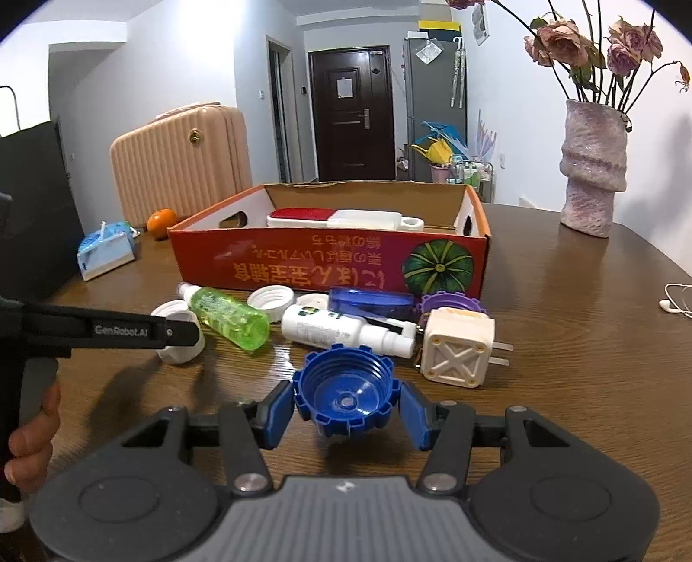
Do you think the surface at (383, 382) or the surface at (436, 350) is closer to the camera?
the surface at (383, 382)
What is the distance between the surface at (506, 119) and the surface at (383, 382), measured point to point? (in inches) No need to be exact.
about 74 in
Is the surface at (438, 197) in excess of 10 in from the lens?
yep
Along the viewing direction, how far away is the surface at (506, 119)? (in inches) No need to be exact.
about 55 in
